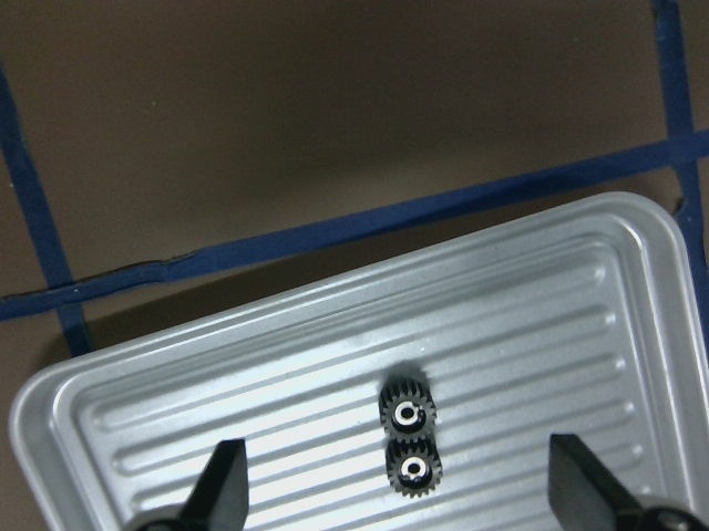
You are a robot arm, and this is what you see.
how much do we translate the arm in the plane at right angles to the fingers to target the tray located at column 576, row 333
[A] right: 2.9 inches and up: 1.0 inches
[B] left: 2.9 inches and down: 1.0 inches
[C] right: 2.9 inches and down: 1.0 inches
[D] left: 2.9 inches and up: 1.0 inches

A

fingertips to the tray located at column 576, row 333, forward component along the approach axis only?
[A] 2.7 inches
[B] 1.8 inches
[C] 1.2 inches

B

